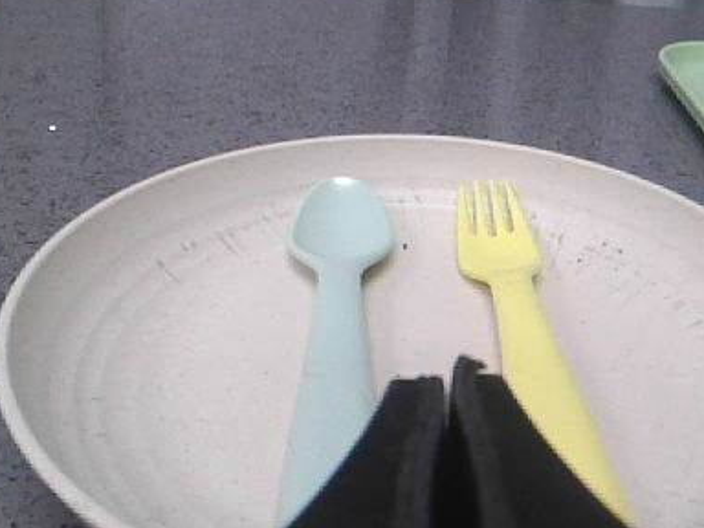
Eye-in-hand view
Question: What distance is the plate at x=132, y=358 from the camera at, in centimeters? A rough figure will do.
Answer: 24 centimeters

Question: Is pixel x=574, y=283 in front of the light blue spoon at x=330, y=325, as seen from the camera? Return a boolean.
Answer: False

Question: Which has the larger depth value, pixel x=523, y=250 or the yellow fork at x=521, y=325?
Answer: Pixel x=523, y=250

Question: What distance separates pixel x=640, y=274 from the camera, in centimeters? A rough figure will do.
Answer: 28 centimeters

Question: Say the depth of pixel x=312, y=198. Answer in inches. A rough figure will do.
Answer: 12 inches

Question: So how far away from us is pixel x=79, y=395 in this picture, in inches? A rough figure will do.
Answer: 9 inches

